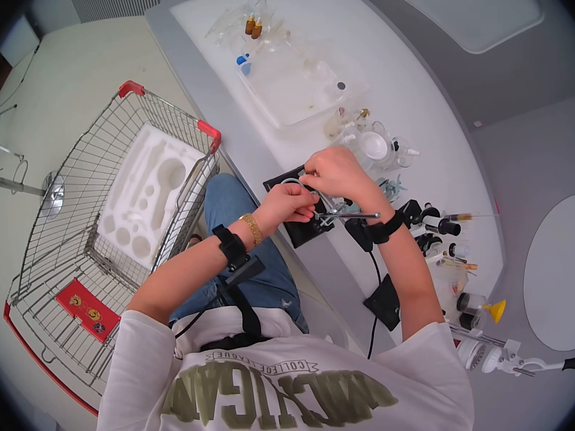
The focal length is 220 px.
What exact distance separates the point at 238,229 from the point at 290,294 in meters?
0.236

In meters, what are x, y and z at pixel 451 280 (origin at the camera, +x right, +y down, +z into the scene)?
(0.738, 0.302, 0.773)

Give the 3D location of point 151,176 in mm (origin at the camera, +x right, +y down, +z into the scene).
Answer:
(-463, -129, 645)

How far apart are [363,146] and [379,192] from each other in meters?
0.252

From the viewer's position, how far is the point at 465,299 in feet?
2.664

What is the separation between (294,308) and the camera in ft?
1.414

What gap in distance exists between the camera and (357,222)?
15.27 inches

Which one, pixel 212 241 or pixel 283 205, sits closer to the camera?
pixel 212 241

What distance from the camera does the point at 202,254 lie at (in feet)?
1.038

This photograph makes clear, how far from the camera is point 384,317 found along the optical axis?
2.202ft

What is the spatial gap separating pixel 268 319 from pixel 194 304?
0.489 ft

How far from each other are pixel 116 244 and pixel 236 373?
28.98 inches

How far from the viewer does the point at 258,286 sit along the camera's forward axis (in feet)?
1.514

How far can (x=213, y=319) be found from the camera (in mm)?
347

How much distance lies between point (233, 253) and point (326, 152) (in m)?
0.225

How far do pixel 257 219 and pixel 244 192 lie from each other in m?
0.290

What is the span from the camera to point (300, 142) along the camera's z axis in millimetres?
613

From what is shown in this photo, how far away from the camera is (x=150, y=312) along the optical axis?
25.1 centimetres

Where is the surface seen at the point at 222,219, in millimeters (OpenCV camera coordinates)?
(-175, 11, 583)
